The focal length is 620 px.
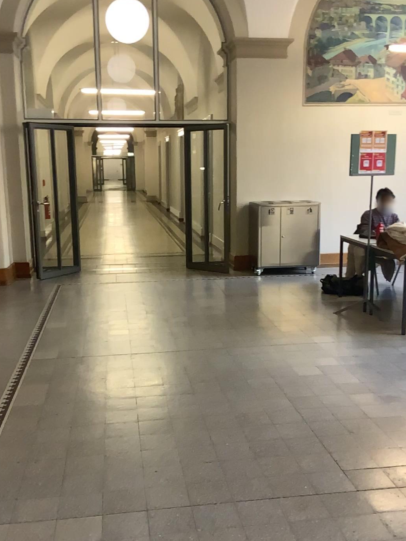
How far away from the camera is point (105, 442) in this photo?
349 cm

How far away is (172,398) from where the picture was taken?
4.15m

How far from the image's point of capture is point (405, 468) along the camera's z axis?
3139 millimetres

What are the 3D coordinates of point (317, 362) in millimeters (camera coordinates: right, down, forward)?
(876, 709, 4786)

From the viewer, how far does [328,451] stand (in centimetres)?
335

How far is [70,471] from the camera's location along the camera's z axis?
10.4 ft

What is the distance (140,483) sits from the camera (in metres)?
3.04

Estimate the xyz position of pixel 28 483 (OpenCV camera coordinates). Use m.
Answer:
(-0.85, 1.04, 3.04)

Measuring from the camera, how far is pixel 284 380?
4435mm

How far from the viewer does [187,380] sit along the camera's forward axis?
14.7 ft

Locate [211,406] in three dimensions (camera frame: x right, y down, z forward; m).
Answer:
(0.05, 0.87, 3.99)

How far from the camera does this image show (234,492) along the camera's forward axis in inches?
116
